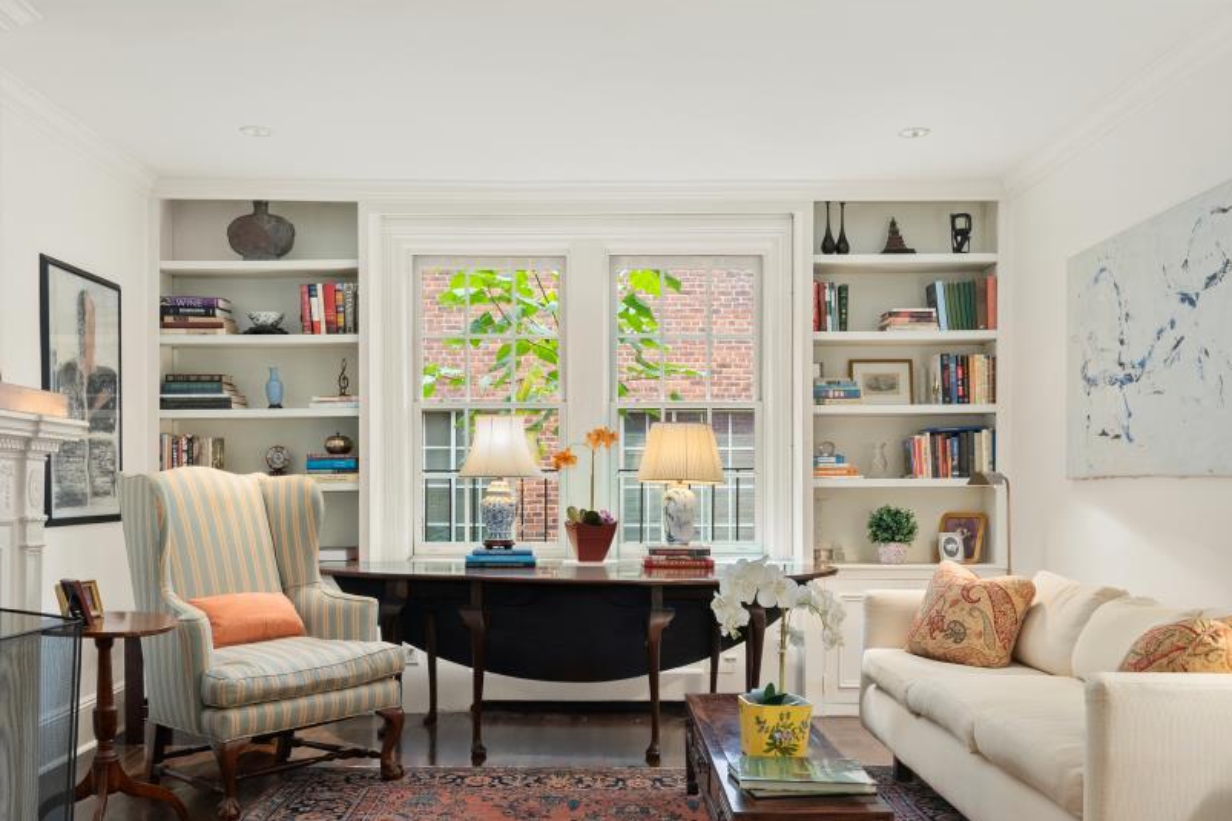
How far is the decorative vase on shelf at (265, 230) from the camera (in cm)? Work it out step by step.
Edge pixels: (225, 233), (296, 233)
True size ~ 33.3 cm
Size in pixels = 296 - 225 = 71 px
Focal length ~ 1210 px
Distance from the camera = focal length * true size / size in pixels = 1210 * 33.3 / 71 = 567.5 cm
